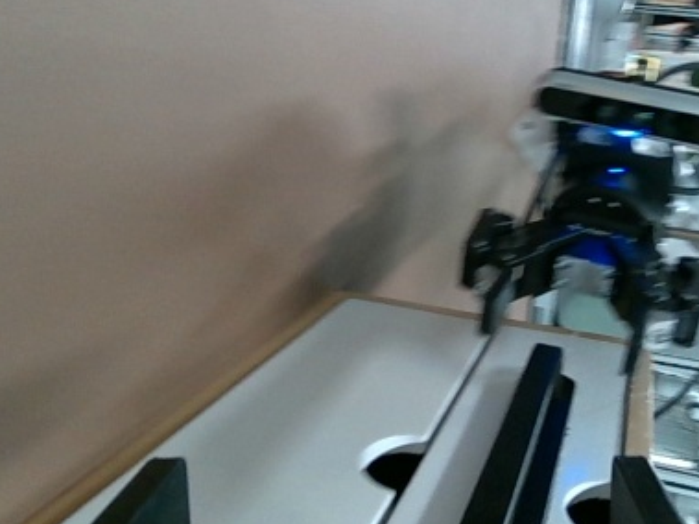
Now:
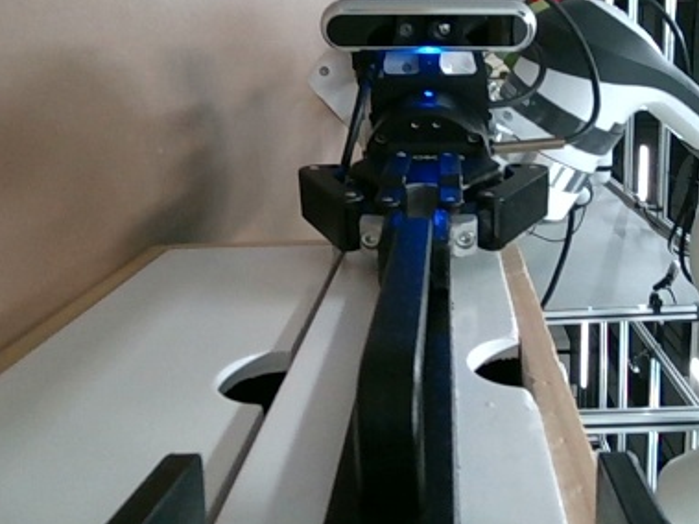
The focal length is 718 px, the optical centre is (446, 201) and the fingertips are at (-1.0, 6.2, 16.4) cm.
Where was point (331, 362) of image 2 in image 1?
[454, 464]
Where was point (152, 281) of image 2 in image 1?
[328, 331]
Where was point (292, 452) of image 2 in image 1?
out of view
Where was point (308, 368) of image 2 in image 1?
[436, 465]
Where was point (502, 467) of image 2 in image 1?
out of view
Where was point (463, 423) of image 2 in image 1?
out of view
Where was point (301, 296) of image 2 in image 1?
[453, 367]
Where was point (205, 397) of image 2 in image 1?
[350, 474]
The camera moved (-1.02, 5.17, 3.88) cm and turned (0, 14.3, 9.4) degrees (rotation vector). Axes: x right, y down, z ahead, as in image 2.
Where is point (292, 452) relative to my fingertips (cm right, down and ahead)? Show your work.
Match in image 1: out of view, so can't triangulate
Depth by eye ~ 19.4 cm
Right of the camera = (x - centre x) * depth / focal length = (292 - 446) * 19.4 / 718 = -4.2 cm
Down from the camera = (y - centre y) * depth / focal length = (452 - 201) * 19.4 / 718 = 6.8 cm
Offset = (right, down, depth) - fingertips = (-4.2, 6.8, 19.4) - (-1.0, 6.2, 16.4) = (-3.2, 0.6, 3.0) cm
Between the fingers? no
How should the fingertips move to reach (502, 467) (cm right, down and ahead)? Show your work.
Match in image 1: out of view, so can't triangulate
Depth by eye ~ 18.5 cm
Right of the camera = (x - centre x) * depth / focal length = (502 - 446) * 18.5 / 718 = 1.4 cm
Down from the camera = (y - centre y) * depth / focal length = (467 - 201) * 18.5 / 718 = 6.9 cm
Offset = (right, down, depth) - fingertips = (1.4, 6.9, 18.5) - (-1.0, 6.2, 16.4) = (2.4, 0.7, 2.1) cm
Between the fingers? no
